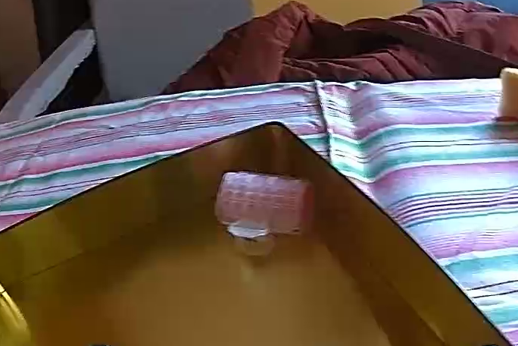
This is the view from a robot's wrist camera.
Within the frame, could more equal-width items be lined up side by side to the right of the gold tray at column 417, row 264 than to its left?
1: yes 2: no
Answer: 2: no
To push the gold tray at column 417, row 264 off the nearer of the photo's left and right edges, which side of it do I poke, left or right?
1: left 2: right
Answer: 1: left
